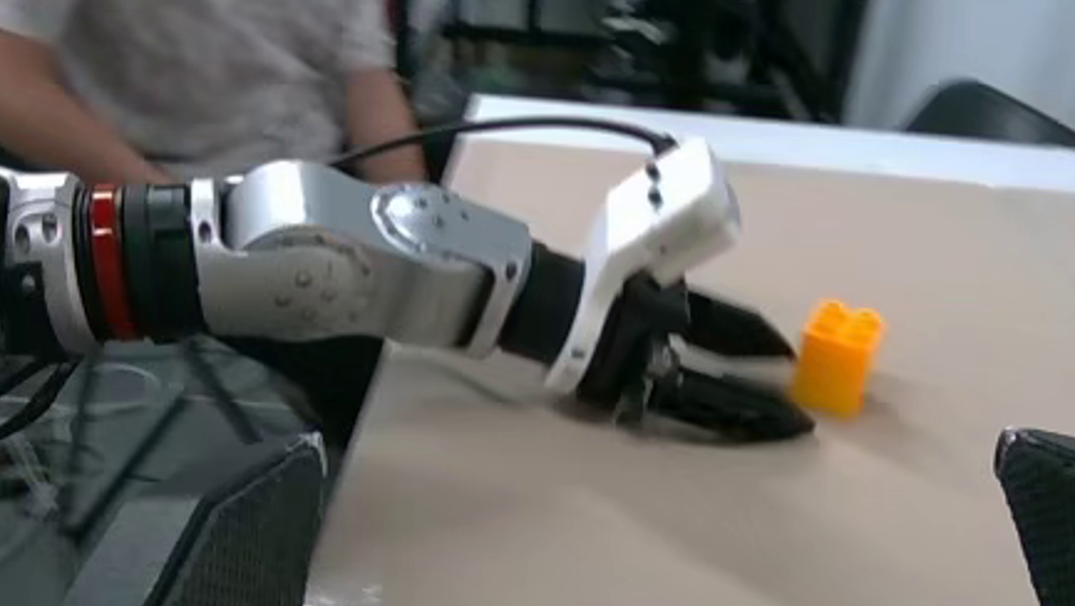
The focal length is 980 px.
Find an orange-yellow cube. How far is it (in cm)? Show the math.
Position in the image: (842, 336)
Edges: (823, 410), (849, 309)
Size in the image = √((849 − 823)² + (410 − 309)²) = 104 px
Actual size ≈ 4.6 cm
Depth = focal length × actual size ÷ size in the image = 980 × 4.6 ÷ 104 = 43.3 cm
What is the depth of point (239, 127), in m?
1.085
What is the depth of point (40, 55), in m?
0.931
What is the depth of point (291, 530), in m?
0.089
